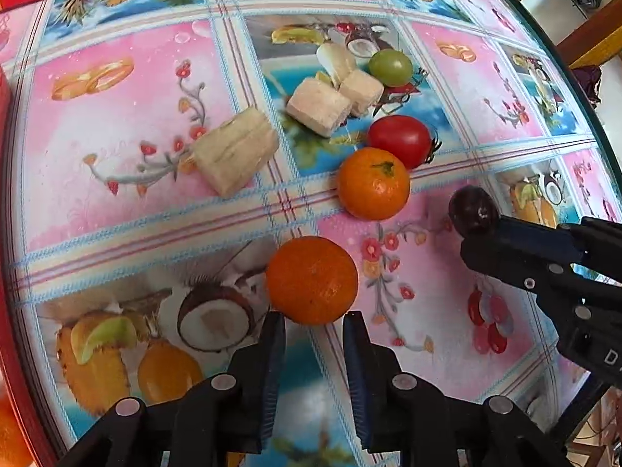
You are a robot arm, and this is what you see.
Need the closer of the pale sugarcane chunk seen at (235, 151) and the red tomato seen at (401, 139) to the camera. the pale sugarcane chunk
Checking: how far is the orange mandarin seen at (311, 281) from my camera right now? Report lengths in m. 0.11m
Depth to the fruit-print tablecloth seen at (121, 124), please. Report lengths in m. 0.14m
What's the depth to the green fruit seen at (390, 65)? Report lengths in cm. 17cm
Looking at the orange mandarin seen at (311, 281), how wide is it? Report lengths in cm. 3cm
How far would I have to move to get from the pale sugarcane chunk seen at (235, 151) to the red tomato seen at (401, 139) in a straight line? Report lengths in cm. 8cm
